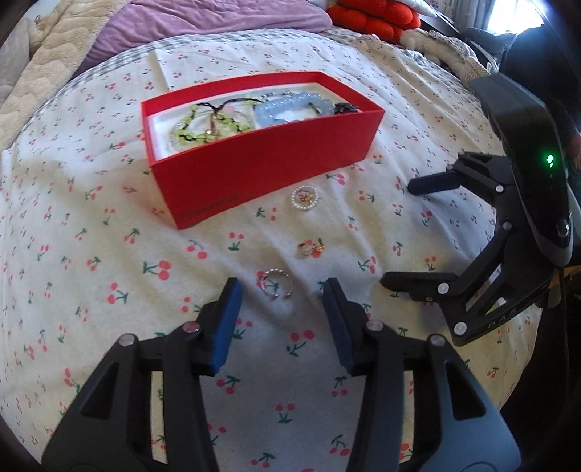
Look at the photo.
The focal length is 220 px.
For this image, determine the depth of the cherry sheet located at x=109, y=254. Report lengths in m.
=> ~0.115 metres
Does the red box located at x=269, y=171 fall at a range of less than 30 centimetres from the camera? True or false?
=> True
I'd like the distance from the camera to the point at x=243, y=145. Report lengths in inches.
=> ~4.5 inches
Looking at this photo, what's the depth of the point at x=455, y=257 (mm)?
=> ~142 millimetres
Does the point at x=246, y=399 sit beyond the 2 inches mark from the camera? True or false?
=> True
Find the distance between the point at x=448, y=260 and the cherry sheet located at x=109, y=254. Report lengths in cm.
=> ~25.1 centimetres
